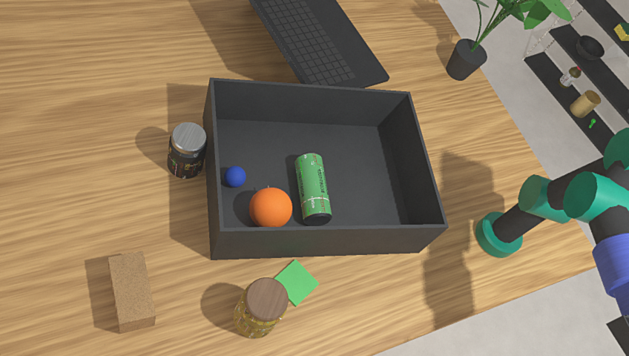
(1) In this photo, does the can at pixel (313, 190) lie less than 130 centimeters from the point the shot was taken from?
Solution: yes
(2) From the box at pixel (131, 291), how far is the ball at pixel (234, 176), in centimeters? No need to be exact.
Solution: 27 centimeters
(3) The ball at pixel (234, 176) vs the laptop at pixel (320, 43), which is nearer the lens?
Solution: the ball
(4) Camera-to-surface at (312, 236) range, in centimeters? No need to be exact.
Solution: 89 centimeters
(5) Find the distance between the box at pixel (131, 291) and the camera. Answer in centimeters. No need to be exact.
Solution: 80 centimeters
